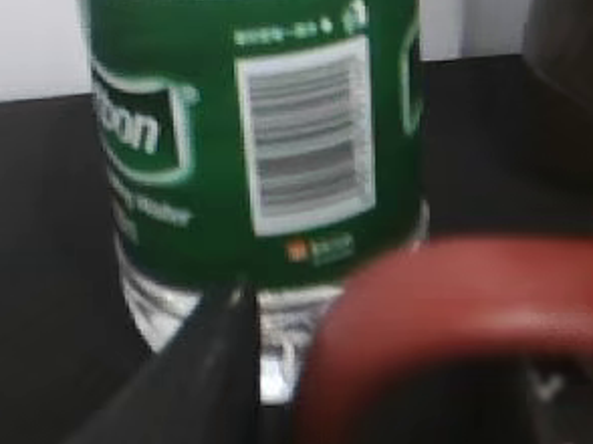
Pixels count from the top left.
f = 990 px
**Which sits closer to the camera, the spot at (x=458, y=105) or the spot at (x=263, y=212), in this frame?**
The spot at (x=263, y=212)

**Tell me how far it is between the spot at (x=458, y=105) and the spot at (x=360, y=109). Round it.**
Roughly 12 cm

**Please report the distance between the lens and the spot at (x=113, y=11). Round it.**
Roughly 14 cm

